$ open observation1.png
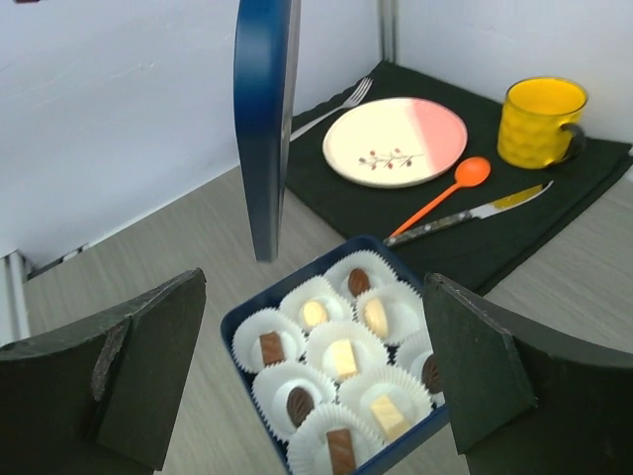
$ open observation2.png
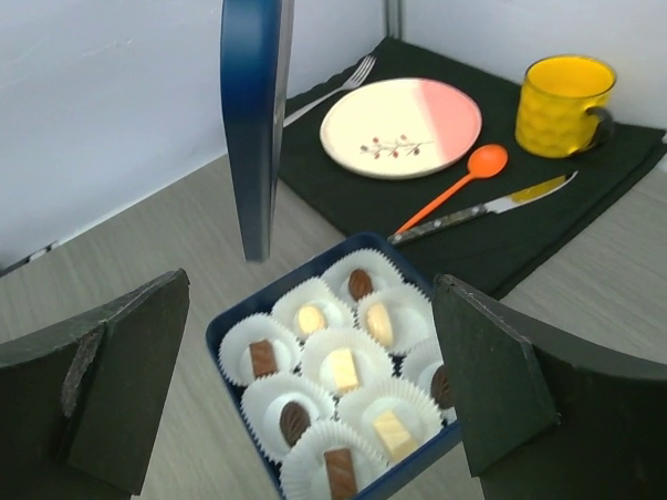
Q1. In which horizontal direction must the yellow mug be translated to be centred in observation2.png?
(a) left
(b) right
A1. a

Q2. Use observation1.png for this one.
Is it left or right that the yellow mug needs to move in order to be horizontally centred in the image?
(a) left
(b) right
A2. a

